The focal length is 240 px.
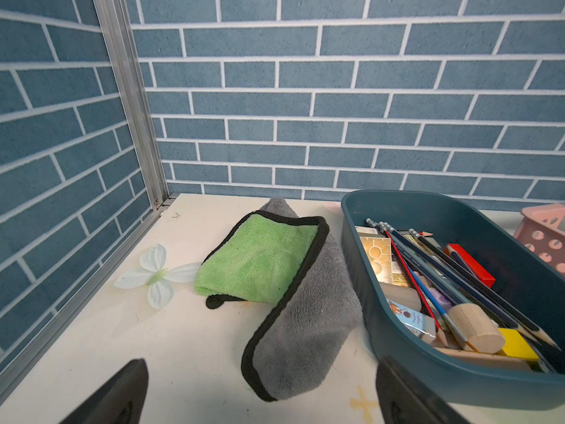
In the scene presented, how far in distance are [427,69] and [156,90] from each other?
449mm

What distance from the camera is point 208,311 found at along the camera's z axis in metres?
0.25

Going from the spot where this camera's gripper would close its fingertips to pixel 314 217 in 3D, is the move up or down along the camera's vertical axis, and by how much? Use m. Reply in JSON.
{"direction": "up", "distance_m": 0.050}

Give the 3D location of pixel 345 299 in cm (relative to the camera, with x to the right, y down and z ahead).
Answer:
(4.7, 6.3, 18.2)

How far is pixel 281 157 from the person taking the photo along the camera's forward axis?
473 millimetres

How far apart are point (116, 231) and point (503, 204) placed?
717mm

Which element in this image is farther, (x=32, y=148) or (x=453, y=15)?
(x=453, y=15)

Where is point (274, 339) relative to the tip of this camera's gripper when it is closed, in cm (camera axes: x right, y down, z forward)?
(0.2, 3.3, 7.9)

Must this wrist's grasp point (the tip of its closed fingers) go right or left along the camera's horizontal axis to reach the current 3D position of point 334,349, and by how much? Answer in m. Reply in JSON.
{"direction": "right", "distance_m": 0.050}

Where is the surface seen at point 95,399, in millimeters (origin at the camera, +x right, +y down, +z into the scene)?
(-57, 53, 64)

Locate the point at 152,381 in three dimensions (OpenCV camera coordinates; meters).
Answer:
(-0.111, 0.135, 0.185)

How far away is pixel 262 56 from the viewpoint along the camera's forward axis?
0.40m

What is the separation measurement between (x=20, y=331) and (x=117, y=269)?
0.12 meters

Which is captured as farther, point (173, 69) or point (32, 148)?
point (173, 69)

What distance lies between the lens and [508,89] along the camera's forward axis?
0.39 meters

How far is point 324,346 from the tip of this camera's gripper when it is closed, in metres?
0.11

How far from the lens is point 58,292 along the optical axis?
0.29 metres

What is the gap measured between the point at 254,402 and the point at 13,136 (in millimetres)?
360

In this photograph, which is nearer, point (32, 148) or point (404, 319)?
point (404, 319)

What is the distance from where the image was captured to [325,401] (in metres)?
0.19

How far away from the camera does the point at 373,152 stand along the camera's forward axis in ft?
1.49

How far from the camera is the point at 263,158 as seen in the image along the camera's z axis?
476 mm

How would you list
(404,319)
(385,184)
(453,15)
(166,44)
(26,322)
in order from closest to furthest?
(404,319) < (26,322) < (453,15) < (166,44) < (385,184)

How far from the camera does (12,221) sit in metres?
0.24

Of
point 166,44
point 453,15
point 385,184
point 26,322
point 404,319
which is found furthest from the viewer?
point 385,184

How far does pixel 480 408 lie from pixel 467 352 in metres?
0.04

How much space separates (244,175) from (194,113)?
143mm
